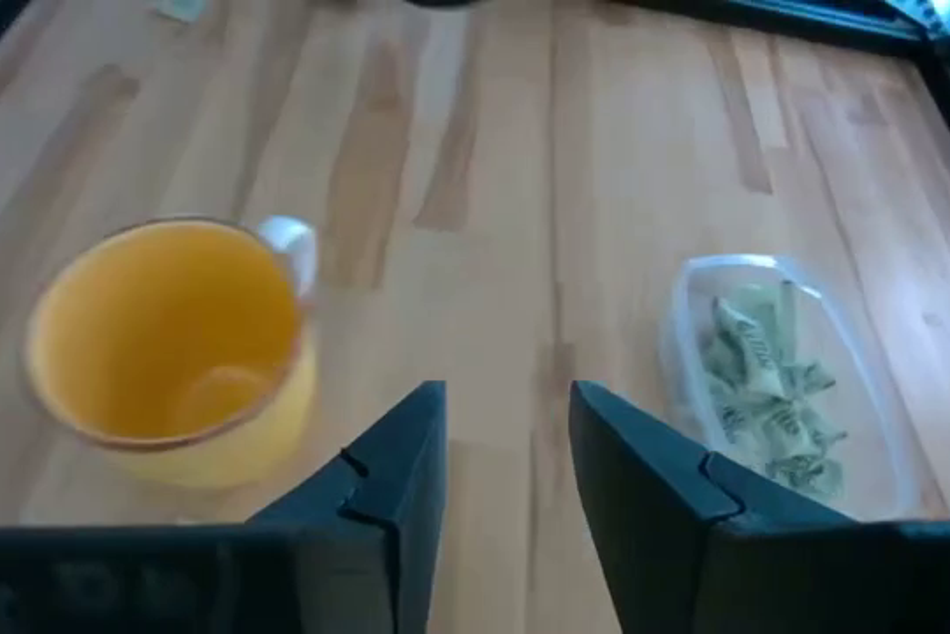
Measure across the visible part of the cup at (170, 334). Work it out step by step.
Physical size ≈ 9.1 cm
Opposite edges: (170, 221), (170, 483)
Size in pixels = 483 - 221 = 262 px
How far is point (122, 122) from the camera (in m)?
0.354
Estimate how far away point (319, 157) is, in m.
0.364
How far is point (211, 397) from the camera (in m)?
0.269
